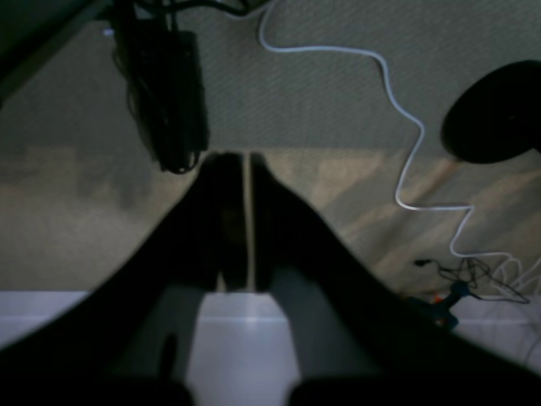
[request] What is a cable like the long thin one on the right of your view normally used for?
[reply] It normally carries power or data between devices.
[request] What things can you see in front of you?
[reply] Dark gripper fingers, a grey carpet-like surface, thin pale cables, a black cable, a black rounded object, a black boxy object with wires, and a small teal and red object.
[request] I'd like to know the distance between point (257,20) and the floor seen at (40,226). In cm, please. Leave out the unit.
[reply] 77.0
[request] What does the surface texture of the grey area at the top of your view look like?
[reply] It has a fine, woven or speckled texture, like carpet or fabric.
